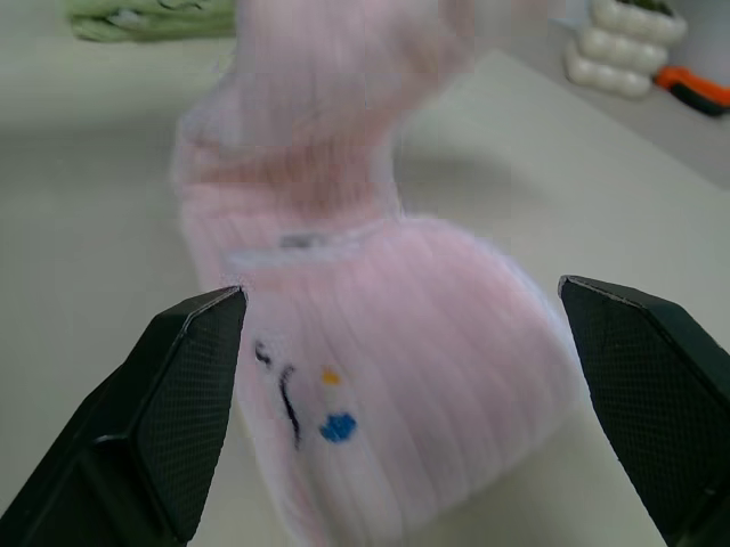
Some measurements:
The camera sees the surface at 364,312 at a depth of 17.0 centimetres.
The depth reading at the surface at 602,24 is 43.0 centimetres.
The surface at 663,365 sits 6.8 centimetres from the camera.
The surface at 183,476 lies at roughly 6.8 centimetres from the camera.
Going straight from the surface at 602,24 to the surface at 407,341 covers 43.1 centimetres.
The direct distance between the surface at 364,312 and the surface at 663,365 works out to 11.2 centimetres.
